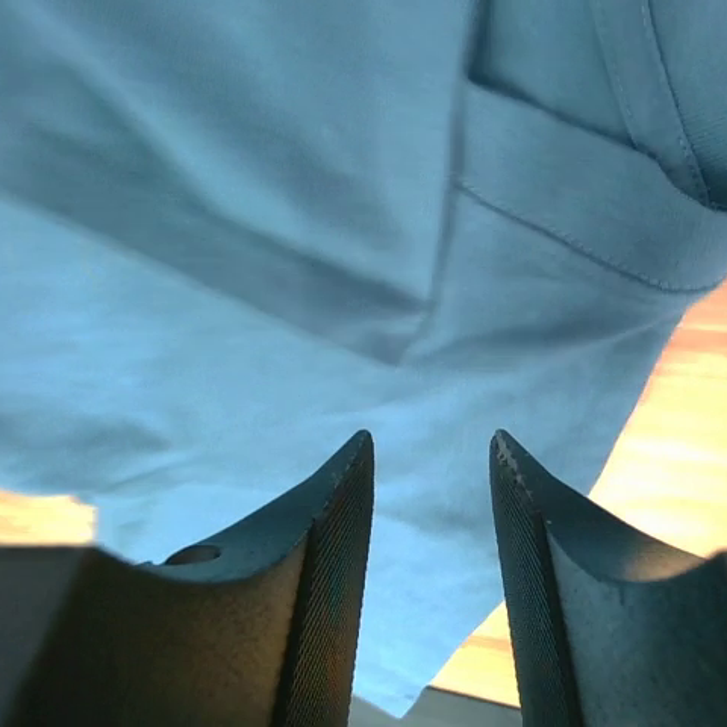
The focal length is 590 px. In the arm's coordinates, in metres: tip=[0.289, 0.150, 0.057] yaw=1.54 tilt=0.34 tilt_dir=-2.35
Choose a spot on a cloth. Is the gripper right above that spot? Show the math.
Cloth: at (264, 230)
Spot straight below the gripper: (464, 355)
Offset right in the image ≈ -0.060 m
Offset up in the image ≈ 0.034 m
Image right, in the arm's axes = (cos(yaw), sin(yaw)) = (cos(1.54), sin(1.54)) = (0.031, 1.000)
Image up, in the arm's axes = (-sin(yaw), cos(yaw)) = (-1.000, 0.031)
Move = offset right * image right + offset up * image up = -0.060 * (0.031, 1.000) + 0.034 * (-1.000, 0.031) = (-0.036, -0.059) m
New position = tip + move = (0.289, 0.150) + (-0.036, -0.059) = (0.253, 0.091) m
Distance to move = sqrt((-0.036)^2 + (-0.059)^2) = 0.069 m
Lined up (within 0.02 m)? 0.069 >= 0.02, so no
